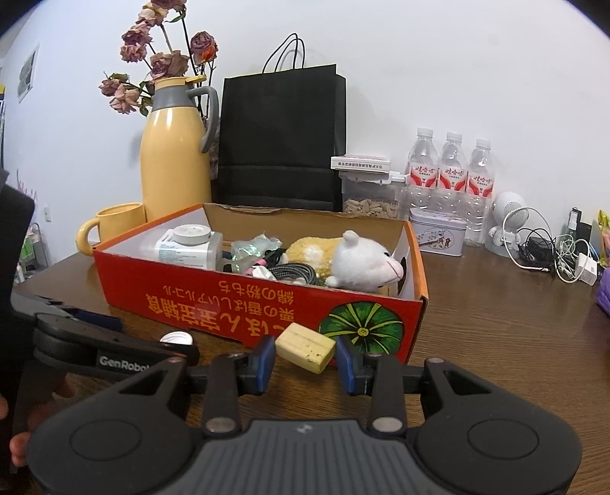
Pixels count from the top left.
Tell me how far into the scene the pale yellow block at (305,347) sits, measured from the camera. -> Maybe 14.6 cm.
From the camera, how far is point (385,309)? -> Estimated at 17.7 cm.
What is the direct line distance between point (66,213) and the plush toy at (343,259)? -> About 144.0 cm apart.
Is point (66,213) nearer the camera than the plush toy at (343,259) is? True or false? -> False
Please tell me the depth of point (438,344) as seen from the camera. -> It's about 23.9 cm away.
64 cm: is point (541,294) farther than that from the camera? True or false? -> False
